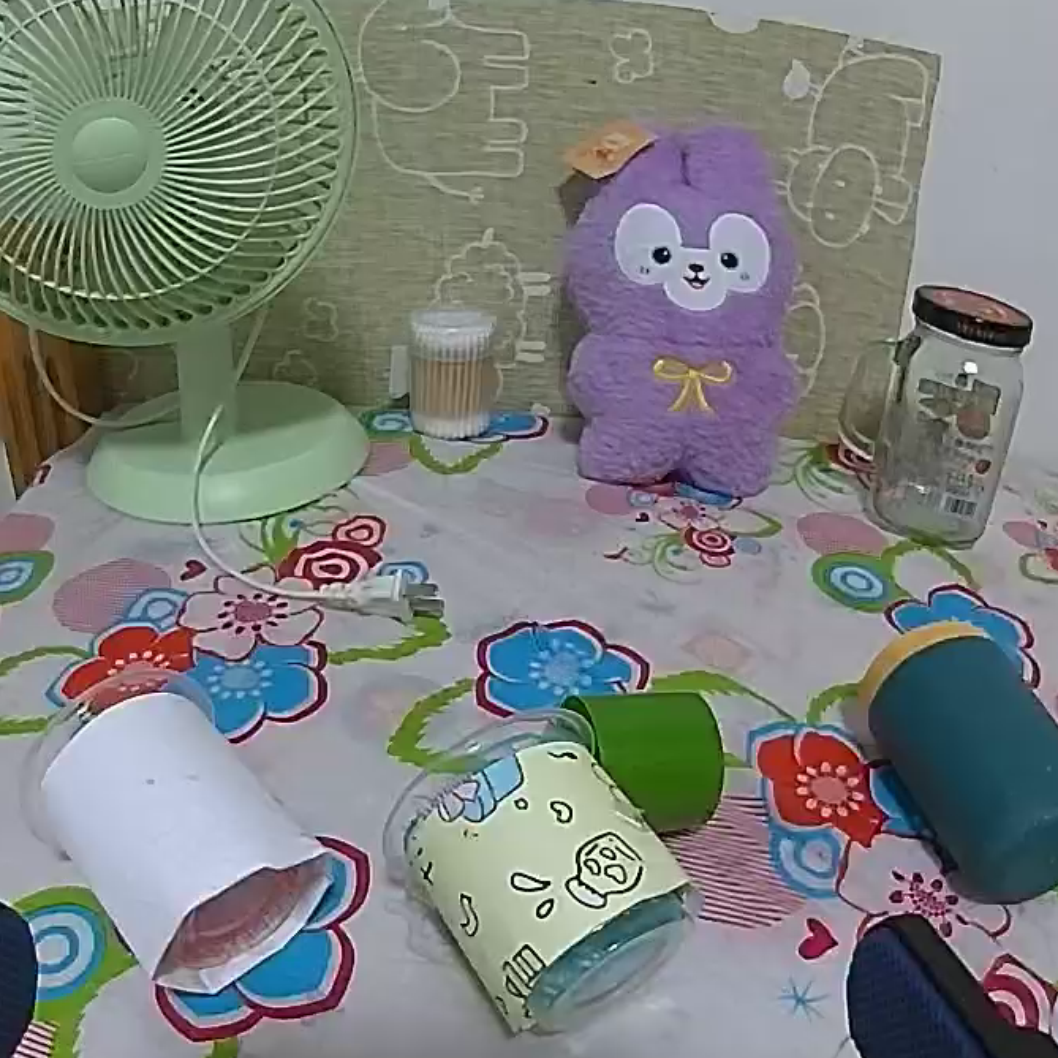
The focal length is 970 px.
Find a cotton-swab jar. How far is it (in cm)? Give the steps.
Pixel: (453, 374)
Endpoints: (452, 309), (452, 440)
Span in the image = 440 - 309 = 131 px
Actual span ~ 8.6 cm
Depth = focal length * actual span / span in the image = 970 * 8.6 / 131 = 63.7 cm
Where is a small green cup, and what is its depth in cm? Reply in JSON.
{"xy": [650, 753], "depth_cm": 31.9}
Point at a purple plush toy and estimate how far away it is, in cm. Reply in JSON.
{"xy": [690, 318], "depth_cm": 51.8}
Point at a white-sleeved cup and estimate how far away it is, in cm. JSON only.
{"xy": [176, 816], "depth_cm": 26.9}
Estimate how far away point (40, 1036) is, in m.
0.270
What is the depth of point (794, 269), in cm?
53.2
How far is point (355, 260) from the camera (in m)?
0.614
